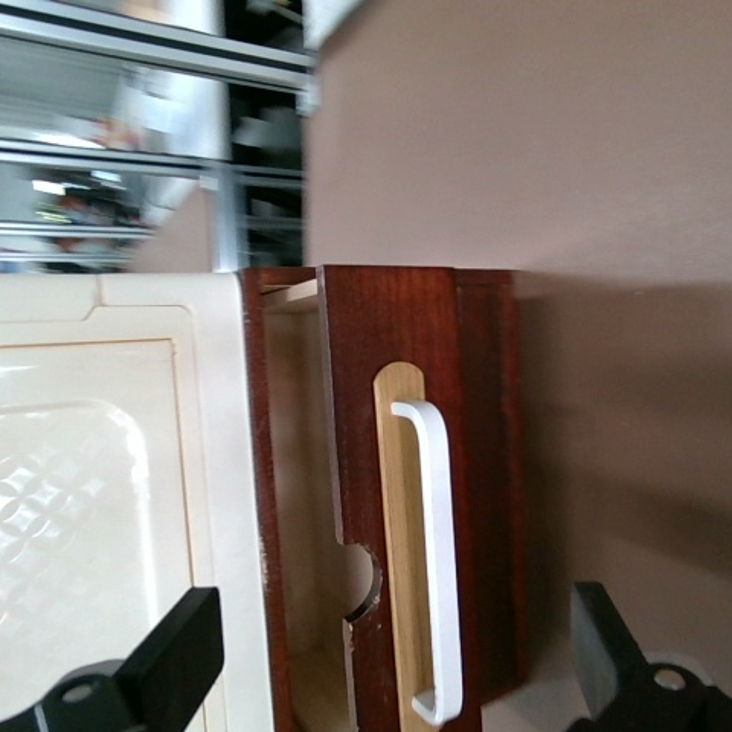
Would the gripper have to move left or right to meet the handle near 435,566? Looks like right.
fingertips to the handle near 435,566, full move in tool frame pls Move 1.3 cm right, 6.1 cm down and 11.6 cm forward.
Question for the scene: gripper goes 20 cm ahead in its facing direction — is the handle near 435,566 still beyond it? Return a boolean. false
